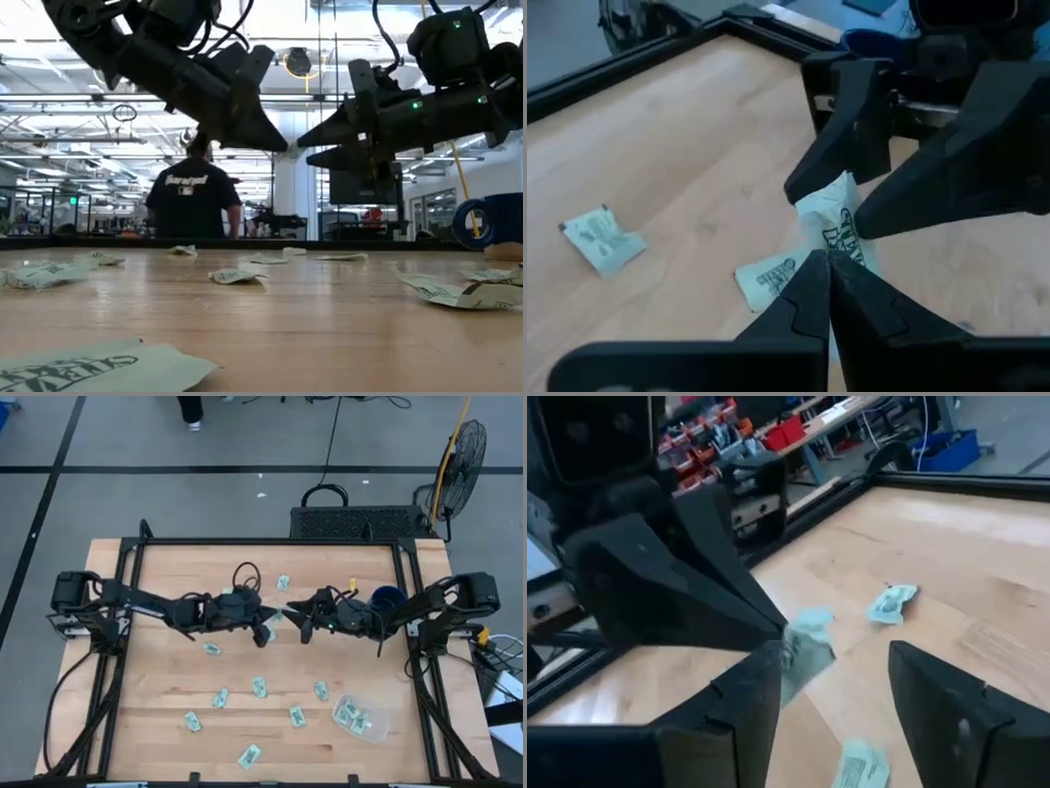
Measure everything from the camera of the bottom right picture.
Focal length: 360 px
Is the closest approach of the TCP's axis to the sachet near (807, 649) within 0.75 inches? Answer: Yes
I need the approach-axis distance from the fingertips to the sachet near (807, 649). Reply in plain English. Answer: 0.3 inches.
